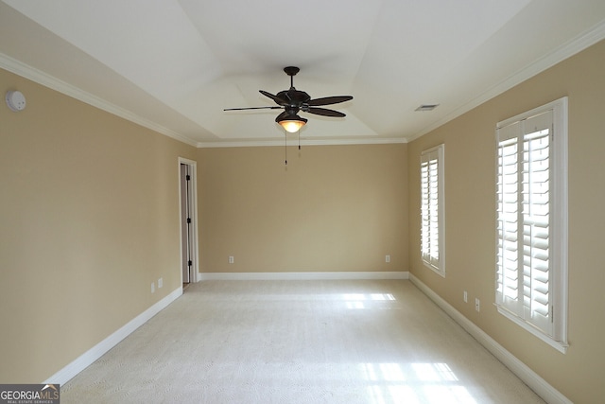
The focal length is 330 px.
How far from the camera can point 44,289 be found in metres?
2.67

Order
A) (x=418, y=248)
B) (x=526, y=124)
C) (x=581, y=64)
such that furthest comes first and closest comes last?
(x=418, y=248), (x=526, y=124), (x=581, y=64)

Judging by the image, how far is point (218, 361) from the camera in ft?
10.6

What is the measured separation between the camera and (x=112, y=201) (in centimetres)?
365

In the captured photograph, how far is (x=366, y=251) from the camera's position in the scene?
6242mm

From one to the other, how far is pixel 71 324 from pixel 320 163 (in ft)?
14.6

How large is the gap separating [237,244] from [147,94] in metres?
3.62

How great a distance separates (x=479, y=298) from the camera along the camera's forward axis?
352 cm

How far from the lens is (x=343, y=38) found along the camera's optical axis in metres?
3.04

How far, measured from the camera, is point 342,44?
10.4ft

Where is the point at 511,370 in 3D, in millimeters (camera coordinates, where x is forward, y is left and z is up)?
(2934, -1845, -1482)

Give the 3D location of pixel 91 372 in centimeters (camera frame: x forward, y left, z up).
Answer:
(306, 194, -157)

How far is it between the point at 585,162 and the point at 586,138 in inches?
5.9

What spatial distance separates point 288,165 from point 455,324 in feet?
12.4

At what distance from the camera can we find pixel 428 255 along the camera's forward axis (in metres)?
5.05

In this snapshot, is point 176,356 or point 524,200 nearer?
point 524,200

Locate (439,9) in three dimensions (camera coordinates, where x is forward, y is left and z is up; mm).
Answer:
(2207, -905, 1272)

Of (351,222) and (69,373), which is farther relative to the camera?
(351,222)

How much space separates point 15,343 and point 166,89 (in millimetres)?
2483

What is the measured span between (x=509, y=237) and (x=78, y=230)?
386 cm

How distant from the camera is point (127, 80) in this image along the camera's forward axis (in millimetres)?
2852

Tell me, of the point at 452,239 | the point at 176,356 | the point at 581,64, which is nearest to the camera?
the point at 581,64

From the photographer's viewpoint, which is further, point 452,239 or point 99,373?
point 452,239
